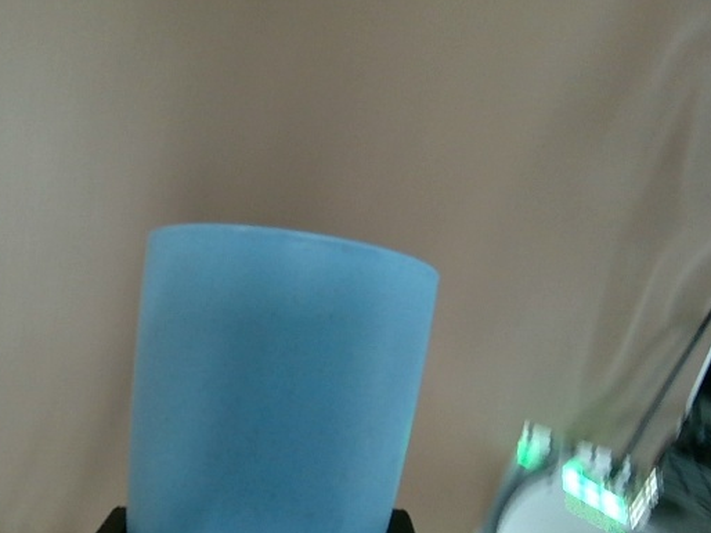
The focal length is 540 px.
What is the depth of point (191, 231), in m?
0.117
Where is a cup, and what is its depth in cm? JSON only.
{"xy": [281, 350], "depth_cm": 11.6}
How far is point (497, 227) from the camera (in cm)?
54.3
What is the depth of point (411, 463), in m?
0.565
